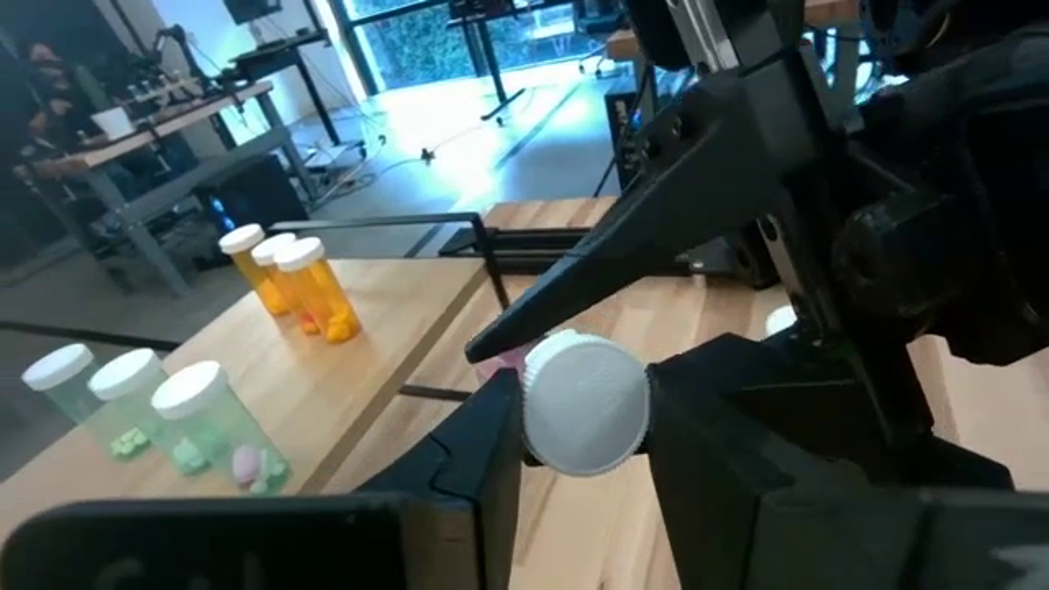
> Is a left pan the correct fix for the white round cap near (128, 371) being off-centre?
yes
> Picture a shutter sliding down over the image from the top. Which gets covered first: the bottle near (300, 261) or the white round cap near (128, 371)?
the bottle
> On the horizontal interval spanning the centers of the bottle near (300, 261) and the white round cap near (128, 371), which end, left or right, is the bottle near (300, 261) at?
right
